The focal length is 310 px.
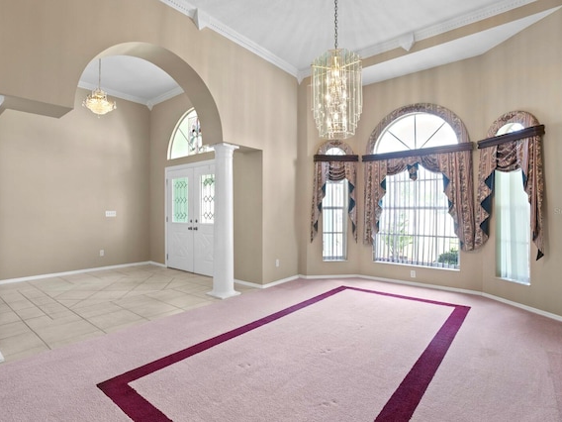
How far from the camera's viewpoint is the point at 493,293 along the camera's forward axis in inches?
187

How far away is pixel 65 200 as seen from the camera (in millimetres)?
6344

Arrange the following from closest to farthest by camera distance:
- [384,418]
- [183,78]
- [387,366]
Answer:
[384,418] → [387,366] → [183,78]

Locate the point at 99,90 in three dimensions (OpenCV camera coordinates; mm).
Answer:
(-3228, -2135, 5500)

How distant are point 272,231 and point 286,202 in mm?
663

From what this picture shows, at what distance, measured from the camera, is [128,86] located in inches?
268

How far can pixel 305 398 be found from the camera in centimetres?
223

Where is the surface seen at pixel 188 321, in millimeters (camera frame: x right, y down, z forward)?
(-1116, 1329, 3750)

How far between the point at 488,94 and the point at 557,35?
1.03 m

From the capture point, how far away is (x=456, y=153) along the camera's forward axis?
5.06m

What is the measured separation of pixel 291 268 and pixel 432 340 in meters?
3.07

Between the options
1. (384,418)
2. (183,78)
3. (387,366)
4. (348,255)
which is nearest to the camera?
(384,418)

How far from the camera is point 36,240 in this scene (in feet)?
19.5

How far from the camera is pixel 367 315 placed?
13.0 feet

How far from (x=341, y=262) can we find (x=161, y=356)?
4.01 metres

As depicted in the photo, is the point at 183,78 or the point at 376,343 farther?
the point at 183,78

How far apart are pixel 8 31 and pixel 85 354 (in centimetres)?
292

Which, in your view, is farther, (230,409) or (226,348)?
(226,348)

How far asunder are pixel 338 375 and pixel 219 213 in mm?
3017

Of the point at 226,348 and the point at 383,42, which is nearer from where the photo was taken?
the point at 226,348

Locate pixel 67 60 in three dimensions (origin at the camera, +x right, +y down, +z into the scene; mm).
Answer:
(-2053, -1442, 2974)

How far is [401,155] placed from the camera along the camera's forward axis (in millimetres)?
5546

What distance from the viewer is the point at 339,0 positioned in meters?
3.98
